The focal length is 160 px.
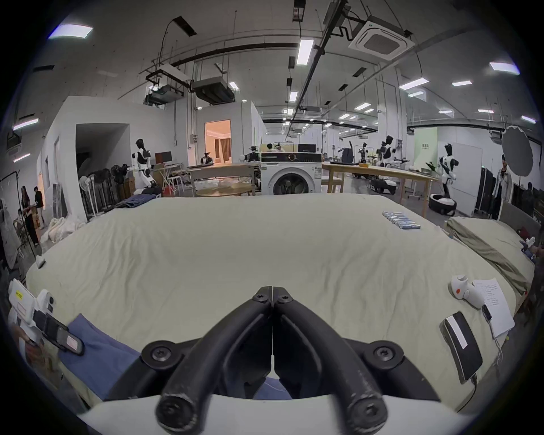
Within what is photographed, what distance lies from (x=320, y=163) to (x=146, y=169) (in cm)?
384.5

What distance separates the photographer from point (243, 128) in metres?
5.676

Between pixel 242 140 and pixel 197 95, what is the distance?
250.0 centimetres

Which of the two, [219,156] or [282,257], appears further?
[219,156]

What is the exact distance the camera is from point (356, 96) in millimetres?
5733

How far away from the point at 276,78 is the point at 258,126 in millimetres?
3083

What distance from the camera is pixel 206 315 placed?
24.9cm

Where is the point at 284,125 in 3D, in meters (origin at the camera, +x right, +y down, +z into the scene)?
(0.647, -4.639, 7.223)

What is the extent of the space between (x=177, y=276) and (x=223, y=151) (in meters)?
6.786

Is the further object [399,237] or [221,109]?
[221,109]

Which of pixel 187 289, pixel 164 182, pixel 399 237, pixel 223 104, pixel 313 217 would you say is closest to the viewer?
pixel 187 289

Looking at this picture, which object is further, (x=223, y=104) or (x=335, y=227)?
(x=223, y=104)

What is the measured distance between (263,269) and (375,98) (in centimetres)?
858.0

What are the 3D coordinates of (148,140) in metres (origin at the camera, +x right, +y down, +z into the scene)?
(-4.116, -2.546, 3.912)

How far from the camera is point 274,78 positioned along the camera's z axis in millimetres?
6309

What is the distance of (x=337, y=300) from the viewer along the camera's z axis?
27.6 centimetres

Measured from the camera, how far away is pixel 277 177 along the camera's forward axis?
4.968 ft

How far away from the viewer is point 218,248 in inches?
17.99

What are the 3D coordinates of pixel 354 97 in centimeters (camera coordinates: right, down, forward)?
(412.7, -597.6, 586.1)

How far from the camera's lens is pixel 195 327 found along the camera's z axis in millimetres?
221

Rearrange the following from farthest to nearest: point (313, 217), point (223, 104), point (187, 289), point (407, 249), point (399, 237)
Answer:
point (223, 104), point (313, 217), point (399, 237), point (407, 249), point (187, 289)

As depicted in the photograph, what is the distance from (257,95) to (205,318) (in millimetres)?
9627

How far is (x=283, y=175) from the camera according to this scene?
59.27 inches
